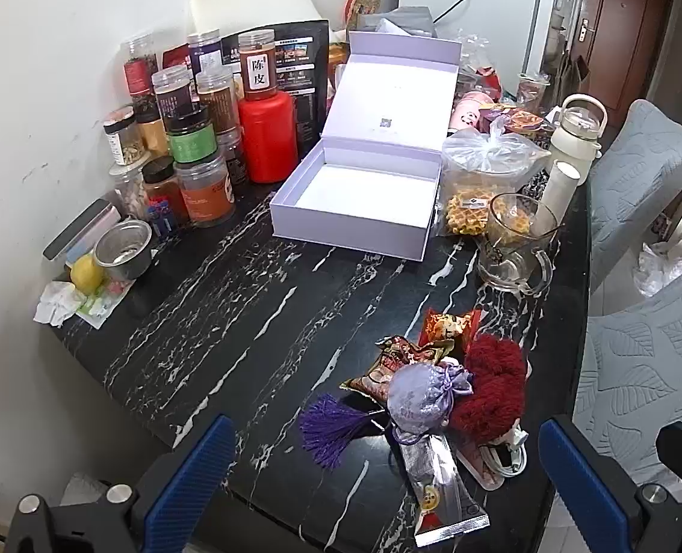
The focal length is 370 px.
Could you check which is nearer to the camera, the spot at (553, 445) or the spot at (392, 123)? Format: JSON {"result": "spot at (553, 445)"}
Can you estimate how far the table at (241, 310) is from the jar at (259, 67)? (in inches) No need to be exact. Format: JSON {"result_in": 15}
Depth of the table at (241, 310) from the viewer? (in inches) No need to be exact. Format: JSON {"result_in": 18}
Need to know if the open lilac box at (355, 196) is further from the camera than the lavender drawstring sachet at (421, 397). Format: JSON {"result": true}
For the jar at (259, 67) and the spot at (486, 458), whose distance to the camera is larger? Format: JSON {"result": "jar at (259, 67)"}
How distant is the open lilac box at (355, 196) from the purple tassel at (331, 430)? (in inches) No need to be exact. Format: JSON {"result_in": 15}
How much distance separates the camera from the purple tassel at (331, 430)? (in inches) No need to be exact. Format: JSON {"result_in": 13}
